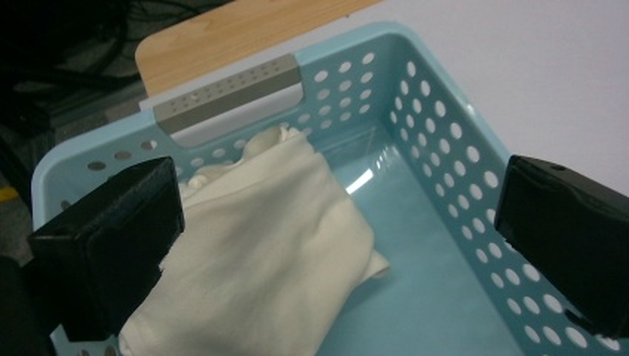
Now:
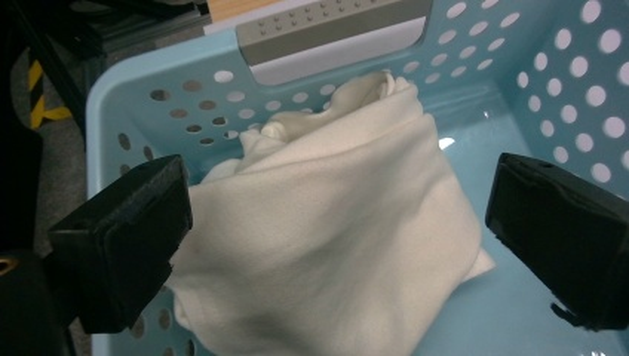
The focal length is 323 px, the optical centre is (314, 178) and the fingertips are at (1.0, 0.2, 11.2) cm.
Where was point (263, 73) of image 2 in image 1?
[182, 138]
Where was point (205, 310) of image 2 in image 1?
[142, 334]
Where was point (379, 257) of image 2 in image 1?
[287, 271]
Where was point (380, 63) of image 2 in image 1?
[277, 118]
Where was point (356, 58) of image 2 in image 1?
[256, 118]
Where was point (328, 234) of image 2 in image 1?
[233, 254]
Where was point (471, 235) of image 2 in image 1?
[364, 243]
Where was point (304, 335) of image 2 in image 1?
[224, 339]
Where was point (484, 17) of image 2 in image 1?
[345, 77]
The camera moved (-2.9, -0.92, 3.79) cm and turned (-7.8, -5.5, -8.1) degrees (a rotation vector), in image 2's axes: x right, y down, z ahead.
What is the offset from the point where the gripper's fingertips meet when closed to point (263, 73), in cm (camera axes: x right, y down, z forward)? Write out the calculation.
In image 1: (182, 138)
Lens distortion: small
Without the rotation = (182, 138) rotated by (7.8, 5.5, 8.1) degrees = (223, 78)
Disparity in x = 223 − 263 = -40 px
Pixels from centre = 223 − 314 = -91 px
Depth = (focal length × move right − pixels from centre × move ahead) ÷ disparity = (323 × (-2.9) − (-91) × 3.79) ÷ (-40) = (-936.7 − (-344.89)) ÷ (-40) = -591.81 ÷ (-40) = 14.8 cm
Right of the camera = (x − centre x) × depth ÷ focal length = (263 − 314) × 14.8 ÷ 323 = -2.3 cm
Down from the camera = (y − centre y) × depth ÷ focal length = (73 − 178) × 14.8 ÷ 323 = -4.8 cm
Offset = (right, down, depth) − fingertips = (-2.3, -4.8, 14.8) − (1.0, 0.2, 11.2) = (-3.3, -5.0, 3.6) cm
Between the fingers? no
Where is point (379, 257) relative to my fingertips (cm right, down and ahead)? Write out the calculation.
In image 1: (287, 271)
Lens distortion: small
Without the rotation = (287, 271) rotated by (7.8, 5.5, 8.1) degrees = (309, 222)
Disparity in x = 309 − 379 = -70 px
Pixels from centre = 309 − 314 = -5 px
Depth = (focal length × move right − pixels from centre × move ahead) ÷ disparity = (323 × (-2.9) − (-5) × 3.79) ÷ (-70) = (-936.7 − (-18.95)) ÷ (-70) = -917.75 ÷ (-70) = 13.1 cm
Right of the camera = (x − centre x) × depth ÷ focal length = (379 − 314) × 13.1 ÷ 323 = 2.6 cm
Down from the camera = (y − centre y) × depth ÷ focal length = (257 − 178) × 13.1 ÷ 323 = 3.2 cm
Offset = (right, down, depth) − fingertips = (2.6, 3.2, 13.1) − (1.0, 0.2, 11.2) = (1.6, 3.0, 1.9) cm
Between the fingers? no
